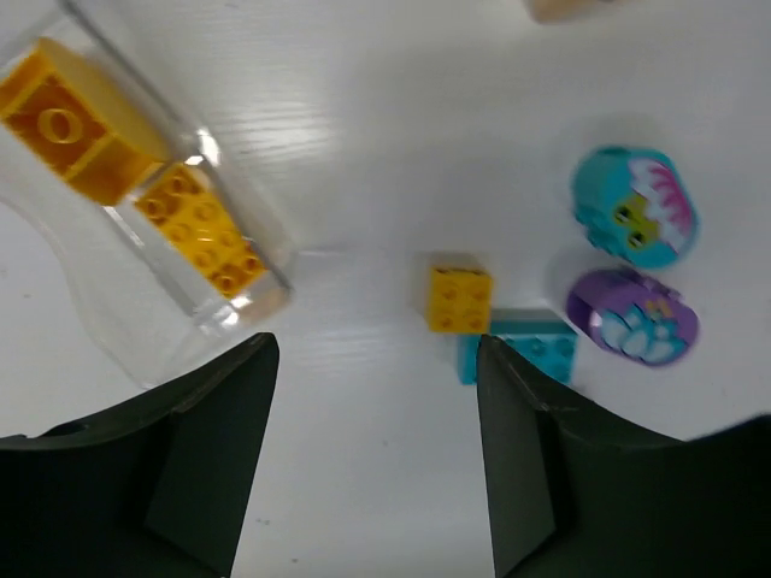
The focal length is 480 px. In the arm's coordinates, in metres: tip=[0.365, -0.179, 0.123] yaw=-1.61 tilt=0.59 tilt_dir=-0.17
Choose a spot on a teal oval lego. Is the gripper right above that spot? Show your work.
Teal oval lego: pixel (633, 204)
Spot straight below the gripper: (357, 262)
Gap right in the image: about 0.130 m
Gap up in the image: about 0.035 m
Image right, in the arm's axes = (cos(yaw), sin(yaw)) = (cos(-1.61), sin(-1.61)) = (-0.039, -0.999)
Image up, in the arm's axes = (-sin(yaw), cos(yaw)) = (0.999, -0.039)
Move = gap right * image right + gap up * image up = 0.130 * (-0.039, -0.999) + 0.035 * (0.999, -0.039) = (0.030, -0.131) m
Target = tip + move = (0.365, -0.179) + (0.030, -0.131) = (0.395, -0.310) m
Distance to move = sqrt(0.030^2 + (-0.131)^2) = 0.134 m
Lined up (within 0.02 m)? 0.134 >= 0.02, so no
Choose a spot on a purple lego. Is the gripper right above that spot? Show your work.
Purple lego: pixel (633, 316)
Spot straight below the gripper: (357, 262)
Gap right in the image: about 0.141 m
Gap up in the image: about -0.022 m
Image right, in the arm's axes = (cos(yaw), sin(yaw)) = (cos(-1.61), sin(-1.61)) = (-0.039, -0.999)
Image up, in the arm's axes = (-sin(yaw), cos(yaw)) = (0.999, -0.039)
Move = gap right * image right + gap up * image up = 0.141 * (-0.039, -0.999) + (-0.022) * (0.999, -0.039) = (-0.027, -0.140) m
Target = tip + move = (0.365, -0.179) + (-0.027, -0.140) = (0.338, -0.319) m
Distance to move = sqrt((-0.027)^2 + (-0.140)^2) = 0.143 m
Lined up (within 0.02 m)? 0.143 >= 0.02, so no
